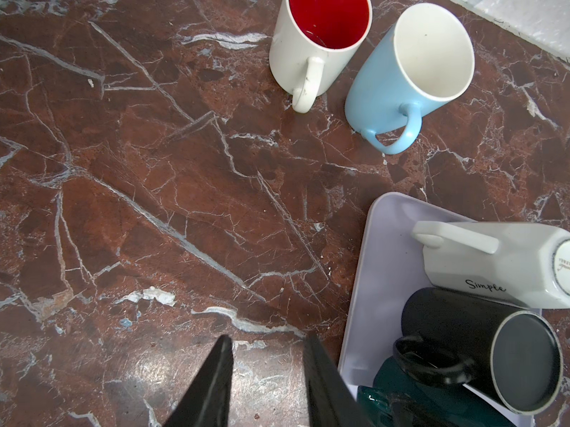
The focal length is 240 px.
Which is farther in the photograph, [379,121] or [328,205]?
[328,205]

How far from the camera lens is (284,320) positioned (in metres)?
0.265

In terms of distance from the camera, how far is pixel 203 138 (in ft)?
0.846

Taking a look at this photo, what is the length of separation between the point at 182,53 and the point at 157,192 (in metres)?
0.150

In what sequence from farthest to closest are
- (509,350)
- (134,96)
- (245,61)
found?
1. (245,61)
2. (134,96)
3. (509,350)

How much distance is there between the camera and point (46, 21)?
22.6 cm

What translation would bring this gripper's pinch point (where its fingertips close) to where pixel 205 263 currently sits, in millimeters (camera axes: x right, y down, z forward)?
(-76, -1, 153)

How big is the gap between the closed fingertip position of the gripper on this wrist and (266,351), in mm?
185

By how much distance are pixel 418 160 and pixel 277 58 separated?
8.57 inches

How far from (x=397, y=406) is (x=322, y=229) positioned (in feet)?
0.532

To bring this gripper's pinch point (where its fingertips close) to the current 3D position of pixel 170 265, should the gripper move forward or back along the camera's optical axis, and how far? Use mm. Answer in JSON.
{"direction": "forward", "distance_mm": 144}

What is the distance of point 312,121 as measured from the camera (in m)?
0.296

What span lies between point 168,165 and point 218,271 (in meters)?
0.118

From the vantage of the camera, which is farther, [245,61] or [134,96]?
[245,61]

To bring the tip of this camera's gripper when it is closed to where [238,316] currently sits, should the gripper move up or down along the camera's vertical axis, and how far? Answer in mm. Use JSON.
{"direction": "down", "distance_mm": 52}

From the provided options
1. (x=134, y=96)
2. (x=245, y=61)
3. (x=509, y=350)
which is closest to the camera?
(x=509, y=350)

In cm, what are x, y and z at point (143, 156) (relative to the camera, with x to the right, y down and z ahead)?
(-14.9, -5.5, 24.0)

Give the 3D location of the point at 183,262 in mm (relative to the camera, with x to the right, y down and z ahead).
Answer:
(-106, 47, 241)

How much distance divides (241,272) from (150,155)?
0.495 ft

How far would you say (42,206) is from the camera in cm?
21.2

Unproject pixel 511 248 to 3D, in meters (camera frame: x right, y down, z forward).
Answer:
(0.197, 0.029, 0.225)

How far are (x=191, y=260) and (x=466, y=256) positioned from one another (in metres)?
0.280

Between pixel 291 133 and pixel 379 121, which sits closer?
pixel 379 121

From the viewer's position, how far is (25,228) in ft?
0.677

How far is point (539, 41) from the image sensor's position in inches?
17.43

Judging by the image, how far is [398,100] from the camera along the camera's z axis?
22.5cm

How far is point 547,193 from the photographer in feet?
1.272
